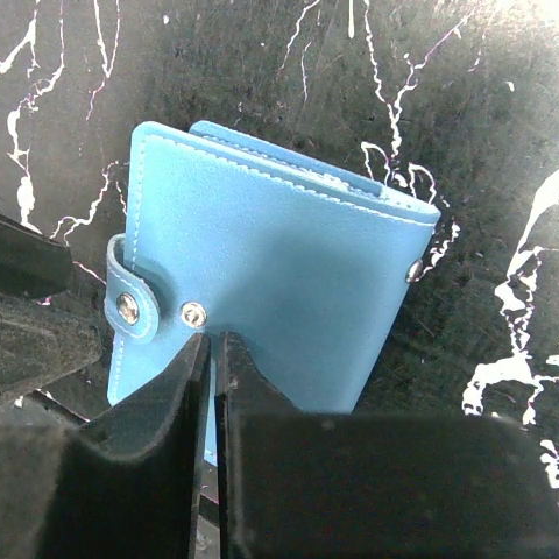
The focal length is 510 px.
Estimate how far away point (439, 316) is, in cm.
13.6
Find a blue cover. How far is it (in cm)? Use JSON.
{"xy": [269, 238], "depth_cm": 13.0}
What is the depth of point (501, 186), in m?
0.119
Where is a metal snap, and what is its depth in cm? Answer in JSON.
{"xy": [126, 302], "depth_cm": 15.1}
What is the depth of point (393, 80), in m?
0.121
